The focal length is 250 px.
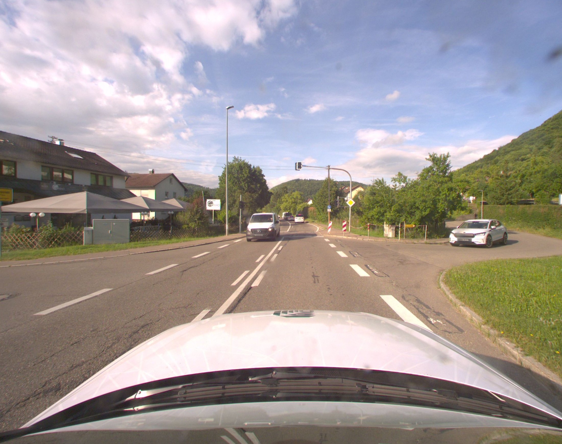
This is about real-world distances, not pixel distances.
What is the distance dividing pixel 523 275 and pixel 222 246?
12.3 m

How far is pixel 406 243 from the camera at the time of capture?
15.0m

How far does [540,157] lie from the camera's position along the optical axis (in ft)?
146

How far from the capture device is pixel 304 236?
1920 centimetres

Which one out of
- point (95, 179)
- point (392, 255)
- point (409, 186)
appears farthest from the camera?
point (95, 179)

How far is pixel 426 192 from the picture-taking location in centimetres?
1719

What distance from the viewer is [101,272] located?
815 centimetres

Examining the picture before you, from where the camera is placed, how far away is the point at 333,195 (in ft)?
141

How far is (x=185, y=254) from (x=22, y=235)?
11.2 metres

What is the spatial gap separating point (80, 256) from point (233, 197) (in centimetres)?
3599

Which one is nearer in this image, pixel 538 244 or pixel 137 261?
pixel 137 261

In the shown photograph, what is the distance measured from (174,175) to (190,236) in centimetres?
3054

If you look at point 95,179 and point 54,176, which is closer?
point 54,176

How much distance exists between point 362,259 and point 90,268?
9.50m

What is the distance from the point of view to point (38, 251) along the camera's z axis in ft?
44.5

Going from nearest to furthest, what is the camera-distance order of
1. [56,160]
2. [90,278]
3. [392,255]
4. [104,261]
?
[90,278] < [392,255] < [104,261] < [56,160]

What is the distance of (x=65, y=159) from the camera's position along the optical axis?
27741mm

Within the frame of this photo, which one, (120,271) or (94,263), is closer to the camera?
(120,271)

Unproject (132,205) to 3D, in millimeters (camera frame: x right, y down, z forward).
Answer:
(-12299, -1417, 21097)

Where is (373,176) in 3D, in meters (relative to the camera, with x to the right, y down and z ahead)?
(10.03, -4.82, 26.10)

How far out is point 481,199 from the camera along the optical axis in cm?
4288

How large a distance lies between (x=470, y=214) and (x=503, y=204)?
8057 mm

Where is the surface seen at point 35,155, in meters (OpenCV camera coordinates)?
(-23.80, -6.46, 24.92)
